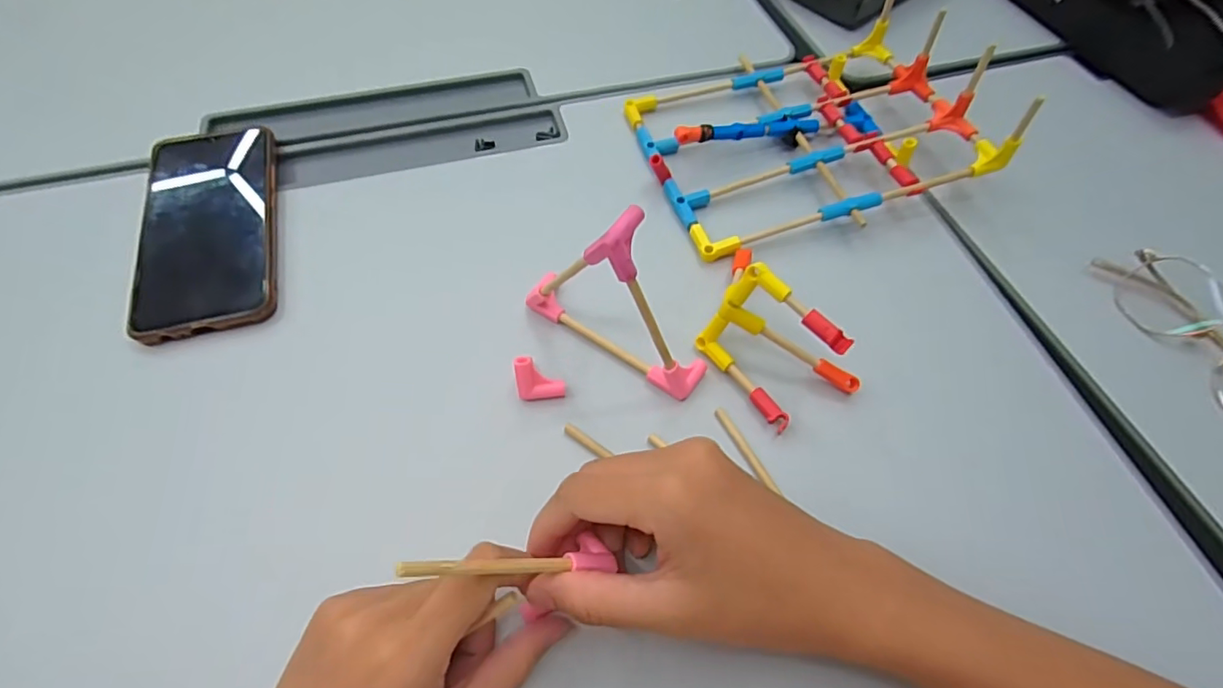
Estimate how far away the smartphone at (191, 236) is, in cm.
35.4
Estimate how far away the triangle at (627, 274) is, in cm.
28.9
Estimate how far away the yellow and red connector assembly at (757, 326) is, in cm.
29.7
